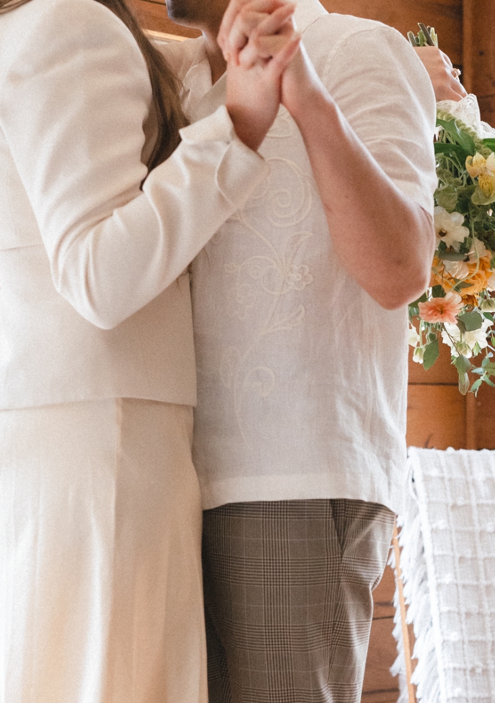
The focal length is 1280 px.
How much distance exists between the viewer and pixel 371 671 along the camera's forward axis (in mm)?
2431

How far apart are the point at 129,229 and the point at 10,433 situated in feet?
0.88

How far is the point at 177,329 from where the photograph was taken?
141 centimetres

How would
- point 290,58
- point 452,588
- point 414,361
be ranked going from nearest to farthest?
point 290,58 < point 452,588 < point 414,361

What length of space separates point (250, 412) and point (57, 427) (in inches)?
9.6

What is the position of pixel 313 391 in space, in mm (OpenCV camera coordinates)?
(74, 46, 1458)

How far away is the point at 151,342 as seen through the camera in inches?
53.9

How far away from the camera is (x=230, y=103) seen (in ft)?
4.27

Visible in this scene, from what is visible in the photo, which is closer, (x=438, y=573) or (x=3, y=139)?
(x=3, y=139)

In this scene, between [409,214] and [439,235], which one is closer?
[409,214]

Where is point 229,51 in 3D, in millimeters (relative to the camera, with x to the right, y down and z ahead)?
(-19, -303, 1322)

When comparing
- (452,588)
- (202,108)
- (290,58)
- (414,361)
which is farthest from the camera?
(414,361)

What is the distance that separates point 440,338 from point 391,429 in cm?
45

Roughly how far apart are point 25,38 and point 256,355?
429 millimetres

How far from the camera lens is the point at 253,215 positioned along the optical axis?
4.96 ft

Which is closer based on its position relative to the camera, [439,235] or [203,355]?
[203,355]

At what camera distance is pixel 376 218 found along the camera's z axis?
4.62ft

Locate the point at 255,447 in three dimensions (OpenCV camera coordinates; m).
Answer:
(0.01, 0.11, 1.46)

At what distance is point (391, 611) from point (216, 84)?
49.8 inches

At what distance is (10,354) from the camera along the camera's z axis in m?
1.36

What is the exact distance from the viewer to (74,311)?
52.6 inches

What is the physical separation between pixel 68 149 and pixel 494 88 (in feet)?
5.31

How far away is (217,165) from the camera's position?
127 centimetres
